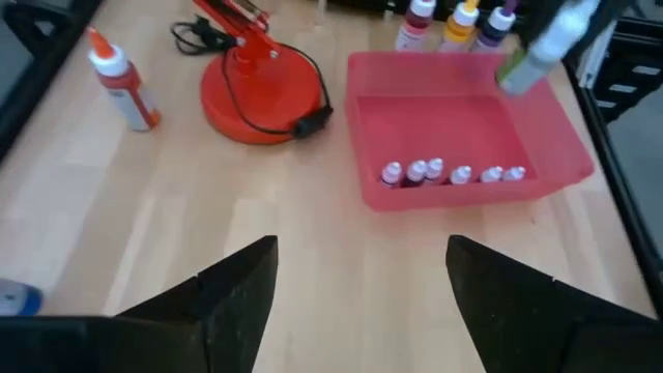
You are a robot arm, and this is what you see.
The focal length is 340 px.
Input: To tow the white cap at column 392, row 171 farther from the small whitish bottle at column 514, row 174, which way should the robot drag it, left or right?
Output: left
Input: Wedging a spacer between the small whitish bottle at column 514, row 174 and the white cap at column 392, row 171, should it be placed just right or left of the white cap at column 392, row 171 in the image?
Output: right
